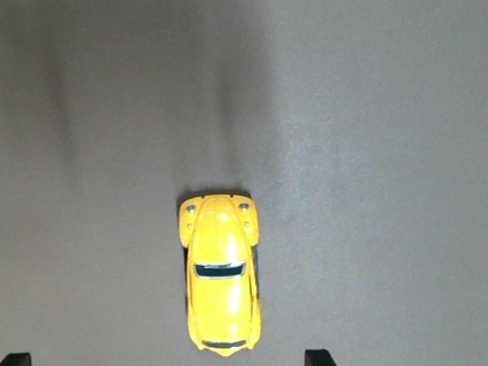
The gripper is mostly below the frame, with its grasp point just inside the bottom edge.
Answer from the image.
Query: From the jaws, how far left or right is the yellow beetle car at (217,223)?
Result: 2.1 cm to the right
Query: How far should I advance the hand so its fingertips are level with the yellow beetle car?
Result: 8.8 cm
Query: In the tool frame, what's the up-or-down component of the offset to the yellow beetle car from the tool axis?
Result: 3.1 cm up
